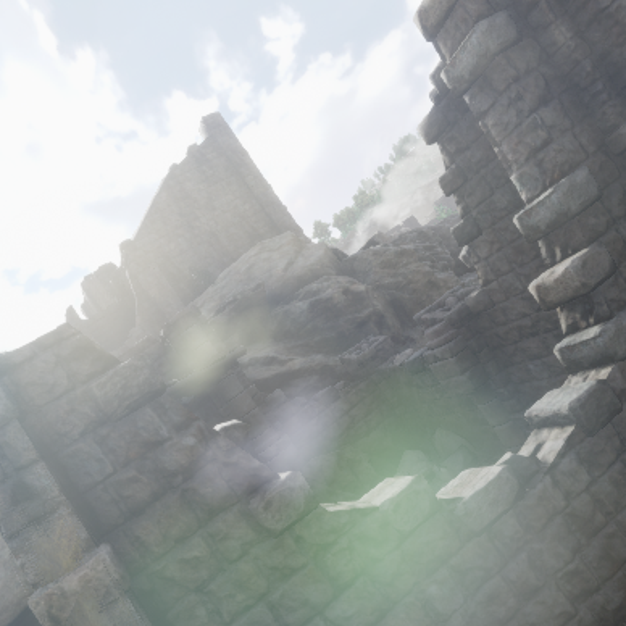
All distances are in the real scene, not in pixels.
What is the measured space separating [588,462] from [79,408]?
6.10 meters

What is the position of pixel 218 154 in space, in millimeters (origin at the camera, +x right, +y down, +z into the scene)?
(-6206, -9776, 33917)

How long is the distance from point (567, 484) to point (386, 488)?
2245 mm

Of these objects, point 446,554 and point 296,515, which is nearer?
point 296,515

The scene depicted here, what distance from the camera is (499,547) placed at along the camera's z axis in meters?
5.98

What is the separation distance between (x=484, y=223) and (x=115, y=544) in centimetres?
912

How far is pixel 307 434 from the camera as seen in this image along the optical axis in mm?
15902

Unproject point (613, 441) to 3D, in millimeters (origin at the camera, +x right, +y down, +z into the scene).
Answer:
(3744, 1685, 6967)

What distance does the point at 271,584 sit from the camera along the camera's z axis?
495 cm

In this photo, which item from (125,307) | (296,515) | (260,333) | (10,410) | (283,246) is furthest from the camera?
(125,307)

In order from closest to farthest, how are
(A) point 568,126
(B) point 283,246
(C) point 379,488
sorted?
1. (C) point 379,488
2. (A) point 568,126
3. (B) point 283,246

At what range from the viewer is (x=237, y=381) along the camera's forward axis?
49.8 feet

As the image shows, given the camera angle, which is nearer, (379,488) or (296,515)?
(296,515)

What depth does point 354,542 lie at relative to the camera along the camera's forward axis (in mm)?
5398

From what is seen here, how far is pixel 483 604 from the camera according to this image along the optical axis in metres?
5.69

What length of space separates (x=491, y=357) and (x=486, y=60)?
21.3 feet

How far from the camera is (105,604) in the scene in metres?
3.89

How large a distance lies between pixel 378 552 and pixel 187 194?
29624mm

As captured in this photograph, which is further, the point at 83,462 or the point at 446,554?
the point at 446,554

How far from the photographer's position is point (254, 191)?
33751 millimetres

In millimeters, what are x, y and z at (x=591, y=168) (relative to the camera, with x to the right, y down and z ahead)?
(3724, -1879, 8108)

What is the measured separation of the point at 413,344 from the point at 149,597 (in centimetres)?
1947

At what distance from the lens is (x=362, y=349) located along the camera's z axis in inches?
717
